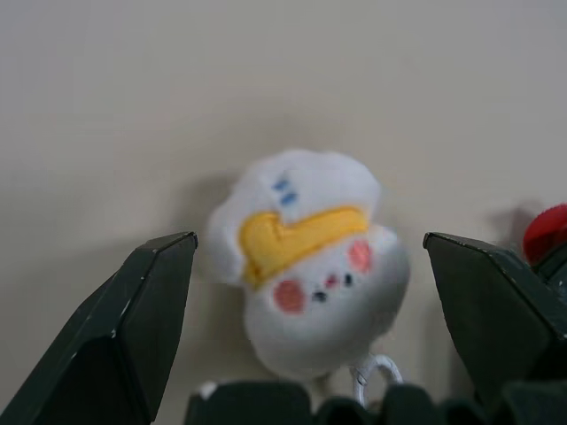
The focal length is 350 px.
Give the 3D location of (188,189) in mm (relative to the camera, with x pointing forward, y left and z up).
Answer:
(137, 37, 10)

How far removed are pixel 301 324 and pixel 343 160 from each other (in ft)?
0.182

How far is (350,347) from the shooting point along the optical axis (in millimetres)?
98

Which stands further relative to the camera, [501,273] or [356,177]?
[356,177]

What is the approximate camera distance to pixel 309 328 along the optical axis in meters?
0.093

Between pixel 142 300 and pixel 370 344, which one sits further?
pixel 370 344

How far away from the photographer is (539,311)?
62 mm

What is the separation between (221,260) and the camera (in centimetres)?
10.5

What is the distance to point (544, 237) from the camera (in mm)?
131

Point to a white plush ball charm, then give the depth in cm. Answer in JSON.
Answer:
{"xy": [306, 266], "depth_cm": 9.8}

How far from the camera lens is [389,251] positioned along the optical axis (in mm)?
101

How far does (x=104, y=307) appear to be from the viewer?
0.062 meters

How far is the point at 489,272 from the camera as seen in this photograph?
7.4 centimetres

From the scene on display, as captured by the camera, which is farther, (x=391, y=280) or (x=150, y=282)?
(x=391, y=280)

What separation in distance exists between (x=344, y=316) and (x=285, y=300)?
0.016 metres

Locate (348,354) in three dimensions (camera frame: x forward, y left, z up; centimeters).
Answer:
(9.8, -1.9, -4.0)

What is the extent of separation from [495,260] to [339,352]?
4.7 centimetres

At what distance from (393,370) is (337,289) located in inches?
1.63
